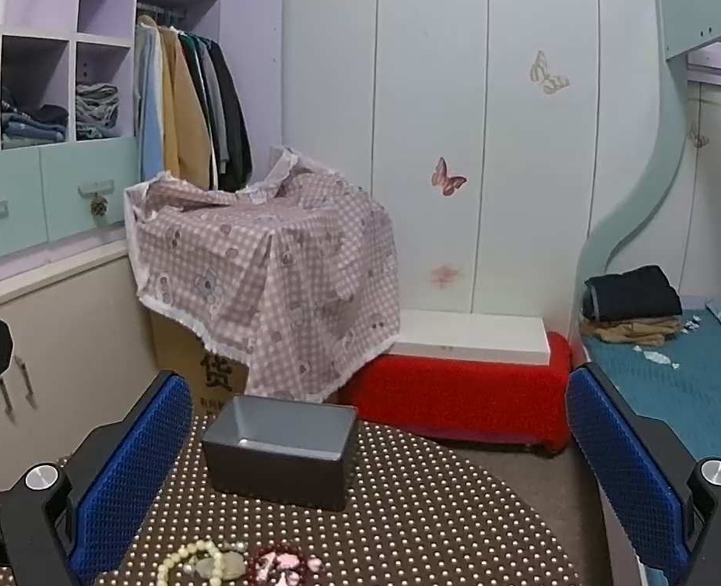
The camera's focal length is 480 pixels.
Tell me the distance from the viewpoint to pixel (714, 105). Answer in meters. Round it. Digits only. 1.3
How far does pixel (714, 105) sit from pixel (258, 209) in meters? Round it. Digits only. 1.6
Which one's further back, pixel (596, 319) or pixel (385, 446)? pixel (596, 319)
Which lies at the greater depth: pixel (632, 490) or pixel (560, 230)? pixel (560, 230)
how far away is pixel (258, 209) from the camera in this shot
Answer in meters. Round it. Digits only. 1.4
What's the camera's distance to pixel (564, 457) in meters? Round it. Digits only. 1.5
